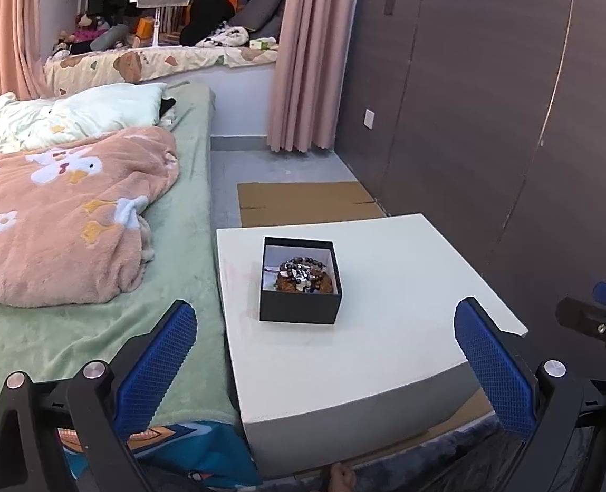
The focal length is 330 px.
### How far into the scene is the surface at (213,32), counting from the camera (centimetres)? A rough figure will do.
Roughly 178 cm

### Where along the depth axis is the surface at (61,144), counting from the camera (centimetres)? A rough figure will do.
Roughly 75 cm

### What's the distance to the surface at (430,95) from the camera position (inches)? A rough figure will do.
Roughly 44 in

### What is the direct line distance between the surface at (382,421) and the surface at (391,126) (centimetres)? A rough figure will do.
Roughly 133 cm

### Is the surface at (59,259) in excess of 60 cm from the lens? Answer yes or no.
No

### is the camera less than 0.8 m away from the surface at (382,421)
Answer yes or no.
Yes

